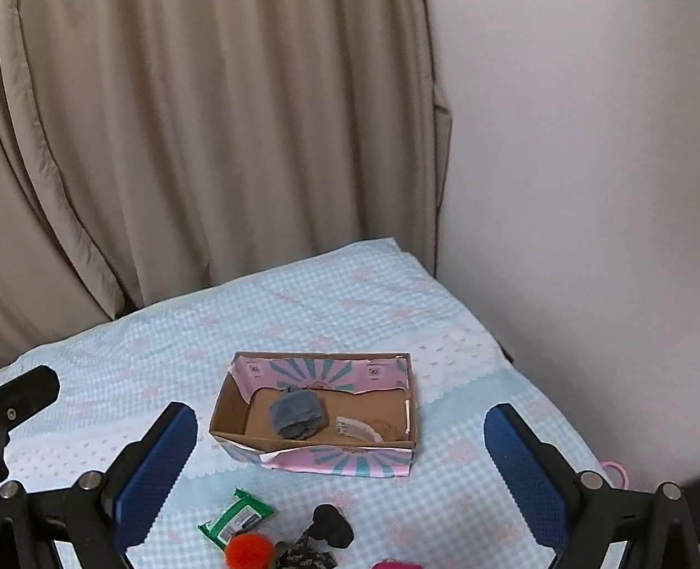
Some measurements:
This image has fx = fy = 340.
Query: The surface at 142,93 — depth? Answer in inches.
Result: 25.1 inches
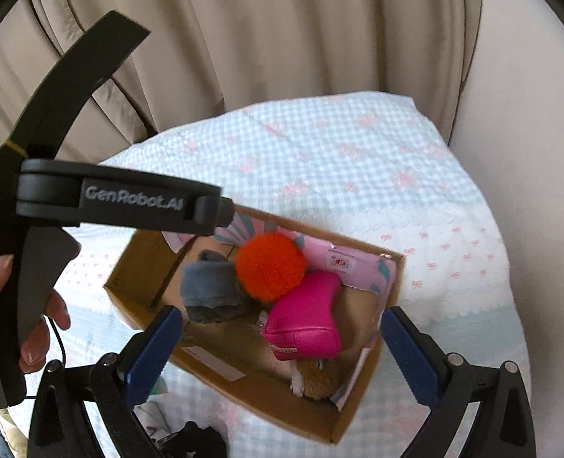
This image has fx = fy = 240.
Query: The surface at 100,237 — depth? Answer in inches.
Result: 17.5 inches
